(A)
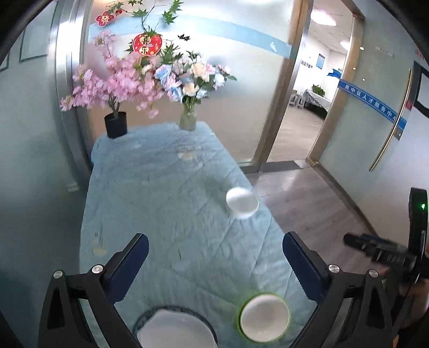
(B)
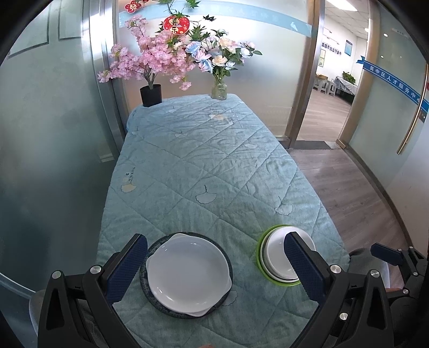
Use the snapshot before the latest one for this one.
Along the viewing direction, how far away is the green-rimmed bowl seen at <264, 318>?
Its depth is about 24.8 cm.
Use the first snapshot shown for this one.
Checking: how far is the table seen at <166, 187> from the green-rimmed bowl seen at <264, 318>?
I get 47.2 cm.
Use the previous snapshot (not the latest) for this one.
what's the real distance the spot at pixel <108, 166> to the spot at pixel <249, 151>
The distance is about 117.6 cm.
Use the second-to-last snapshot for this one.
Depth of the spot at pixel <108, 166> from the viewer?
I'd say 55.3 cm.
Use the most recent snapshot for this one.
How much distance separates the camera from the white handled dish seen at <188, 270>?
27.7 cm from the camera.
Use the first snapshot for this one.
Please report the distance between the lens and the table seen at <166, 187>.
52.8 cm.
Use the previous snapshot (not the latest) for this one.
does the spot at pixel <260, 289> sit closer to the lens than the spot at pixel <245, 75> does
yep
